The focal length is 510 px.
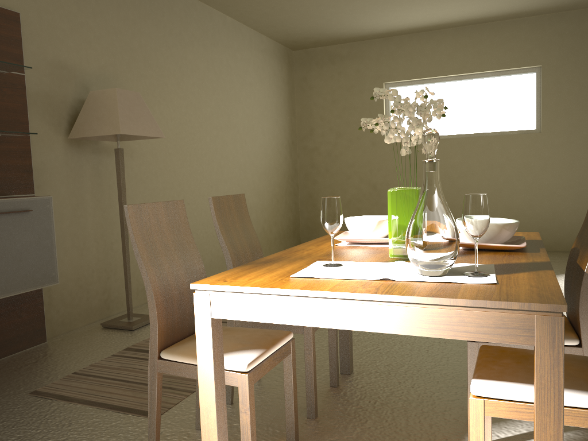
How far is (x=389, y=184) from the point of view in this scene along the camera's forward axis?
7.34m

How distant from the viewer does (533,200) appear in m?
6.62

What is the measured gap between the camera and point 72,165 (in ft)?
12.6

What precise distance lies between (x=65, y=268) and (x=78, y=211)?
443 millimetres

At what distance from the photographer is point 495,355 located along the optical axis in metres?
1.69

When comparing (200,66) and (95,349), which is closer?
(95,349)

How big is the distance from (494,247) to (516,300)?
718 millimetres

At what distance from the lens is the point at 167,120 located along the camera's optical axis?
16.1ft

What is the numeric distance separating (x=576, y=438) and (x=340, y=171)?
580 centimetres

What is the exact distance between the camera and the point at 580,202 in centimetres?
641

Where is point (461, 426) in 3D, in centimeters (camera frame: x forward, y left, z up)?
(219, -72, -89)

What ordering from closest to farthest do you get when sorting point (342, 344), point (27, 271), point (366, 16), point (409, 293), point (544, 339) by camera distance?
point (544, 339) < point (409, 293) < point (342, 344) < point (27, 271) < point (366, 16)

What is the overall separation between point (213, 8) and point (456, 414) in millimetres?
4943

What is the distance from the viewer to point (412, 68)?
7.06 m

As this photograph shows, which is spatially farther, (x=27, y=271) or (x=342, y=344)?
(x=27, y=271)

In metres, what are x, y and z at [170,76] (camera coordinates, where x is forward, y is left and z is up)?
(4.95, 1.20, 1.40)

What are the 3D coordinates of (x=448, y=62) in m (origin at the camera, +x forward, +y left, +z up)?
(6.87, -2.09, 2.13)

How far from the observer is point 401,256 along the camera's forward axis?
1.81 metres

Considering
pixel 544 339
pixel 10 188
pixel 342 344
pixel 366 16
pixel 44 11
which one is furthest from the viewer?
pixel 366 16

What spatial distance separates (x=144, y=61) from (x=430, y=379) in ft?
11.9

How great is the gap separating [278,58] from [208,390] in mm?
6337

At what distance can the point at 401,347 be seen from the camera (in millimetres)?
3214

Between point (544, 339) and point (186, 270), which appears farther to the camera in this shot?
point (186, 270)
